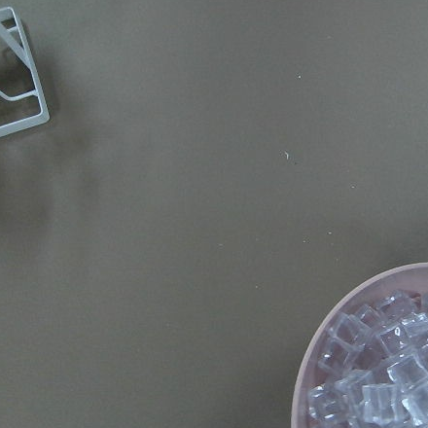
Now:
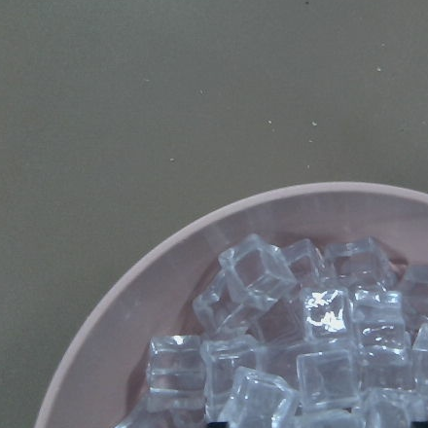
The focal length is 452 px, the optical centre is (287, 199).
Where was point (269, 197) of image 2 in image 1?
[351, 292]
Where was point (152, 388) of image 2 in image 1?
[325, 417]
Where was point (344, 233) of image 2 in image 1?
[383, 293]
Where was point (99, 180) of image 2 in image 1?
[216, 317]
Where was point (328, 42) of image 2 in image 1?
[316, 181]
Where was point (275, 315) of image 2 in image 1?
[365, 352]
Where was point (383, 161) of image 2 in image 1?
[377, 239]
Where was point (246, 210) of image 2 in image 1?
[342, 303]
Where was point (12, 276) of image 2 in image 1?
[186, 400]
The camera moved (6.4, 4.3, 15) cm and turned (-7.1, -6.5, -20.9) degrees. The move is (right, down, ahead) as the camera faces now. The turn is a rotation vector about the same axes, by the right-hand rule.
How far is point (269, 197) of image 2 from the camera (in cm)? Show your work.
Match in image 1: (351, 292)
Lens distortion: small
With the camera's turn undone = (351, 292) rotated by (7.1, 6.5, 20.9) degrees = (374, 263)
Parallax in x = 374 - 269 = 105 px
Pixels from centre = 374 - 287 = 87 px
Depth = (focal length * move right - pixels from centre * move ahead) / parallax = (452 * 6.4 - 87 * 15) / 105 = (2892.8 - 1305) / 105 = 1587.8 / 105 = 15.1 cm
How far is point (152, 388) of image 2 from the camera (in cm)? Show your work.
Match in image 1: (325, 417)
Lens distortion: small
With the camera's turn undone = (325, 417) rotated by (7.1, 6.5, 20.9) degrees = (306, 362)
Parallax in x = 306 - 152 = 154 px
Pixels from centre = 306 - 287 = 19 px
Depth = (focal length * move right - pixels from centre * move ahead) / parallax = (452 * 6.4 - 19 * 15) / 154 = (2892.8 - 285) / 154 = 2607.8 / 154 = 16.9 cm
